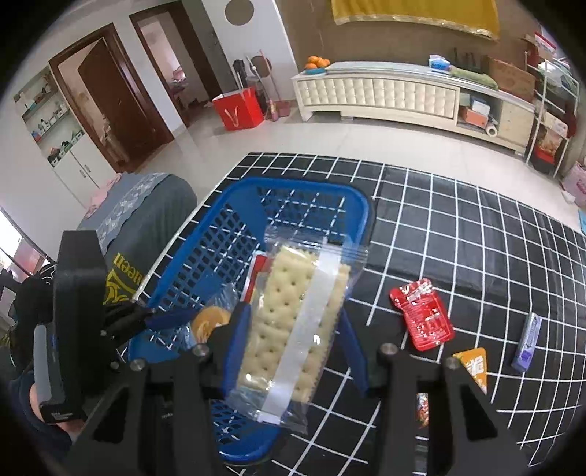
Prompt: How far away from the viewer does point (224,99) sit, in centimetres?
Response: 153.5 centimetres

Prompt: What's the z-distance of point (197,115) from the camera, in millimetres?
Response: 2808 millimetres

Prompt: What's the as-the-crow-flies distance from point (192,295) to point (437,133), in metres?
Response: 1.622 metres

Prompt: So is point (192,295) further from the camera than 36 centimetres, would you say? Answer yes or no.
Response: no

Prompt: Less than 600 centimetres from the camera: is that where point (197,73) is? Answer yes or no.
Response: yes

